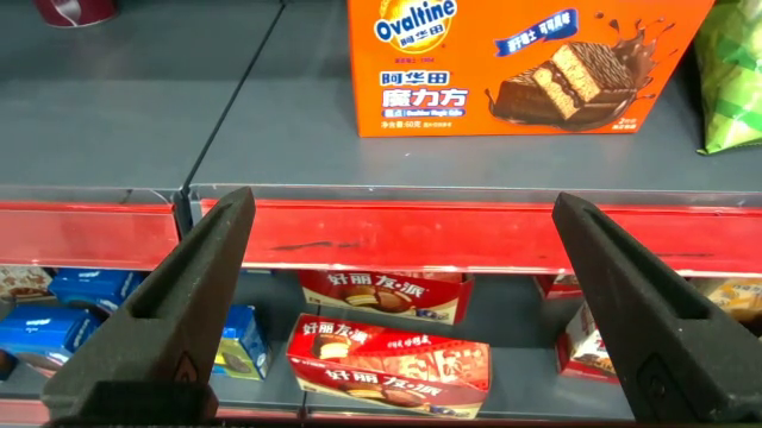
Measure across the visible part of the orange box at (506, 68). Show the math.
Real size ≈ 17.6 cm
Opposite edges: (353, 68), (674, 68)
Size in the image = 674 - 353 = 321 px
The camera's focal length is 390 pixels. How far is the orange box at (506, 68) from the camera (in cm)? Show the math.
Depth = focal length · real size / size in the image = 390 · 17.6 / 321 = 21.4 cm
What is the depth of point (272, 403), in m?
0.550
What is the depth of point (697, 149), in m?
0.235
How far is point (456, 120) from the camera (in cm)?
24.1
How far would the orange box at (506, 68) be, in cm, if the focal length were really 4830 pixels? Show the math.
Depth = focal length · real size / size in the image = 4830 · 17.6 / 321 = 264.8 cm
